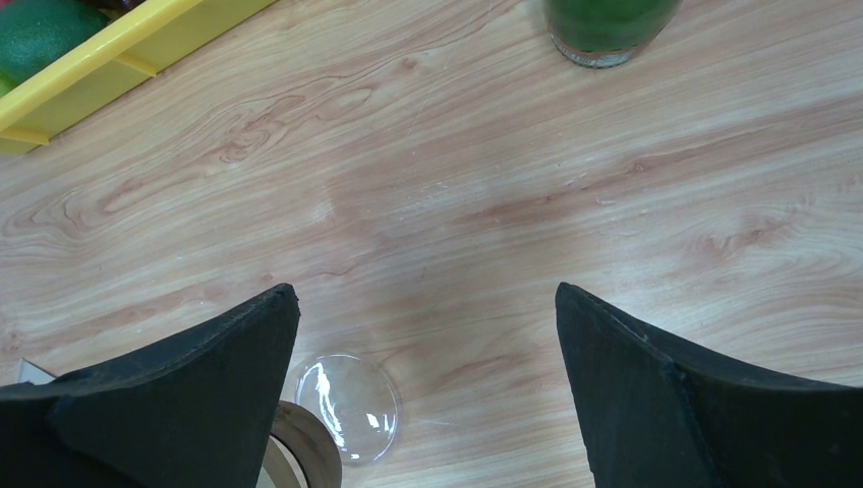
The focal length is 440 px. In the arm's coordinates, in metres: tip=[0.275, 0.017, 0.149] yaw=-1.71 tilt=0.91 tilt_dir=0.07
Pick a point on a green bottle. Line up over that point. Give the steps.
Green bottle: at (600, 27)
Where the gripper would land: (475, 271)
Gap right in the image ≈ 0.070 m
Gap up in the image ≈ 0.116 m
Image right, in the arm's axes = (cos(yaw), sin(yaw)) = (cos(-1.71), sin(-1.71)) = (-0.139, -0.990)
Image up, in the arm's axes = (-sin(yaw), cos(yaw)) = (0.990, -0.139)
Move = gap right · image right + gap up · image up = 0.070 · (-0.139, -0.990) + 0.116 · (0.990, -0.139) = (0.105, -0.085) m
Target = tip + move = (0.275, 0.017) + (0.105, -0.085) = (0.380, -0.068) m
Length of the move = √(0.105² + (-0.085)²) = 0.135 m
Lined up already (within 0.02 m)? 0.135 ≥ 0.02, so no
